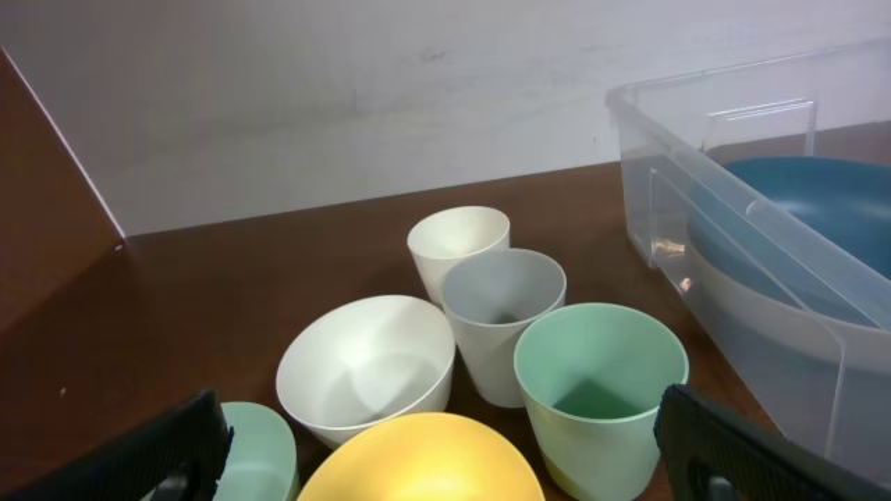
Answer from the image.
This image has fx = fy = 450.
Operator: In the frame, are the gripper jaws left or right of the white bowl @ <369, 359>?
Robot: right
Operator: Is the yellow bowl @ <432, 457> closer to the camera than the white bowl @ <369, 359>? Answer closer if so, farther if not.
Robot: closer
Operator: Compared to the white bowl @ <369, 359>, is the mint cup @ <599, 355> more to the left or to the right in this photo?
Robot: right
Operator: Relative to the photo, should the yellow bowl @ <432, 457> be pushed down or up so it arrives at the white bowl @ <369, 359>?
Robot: up
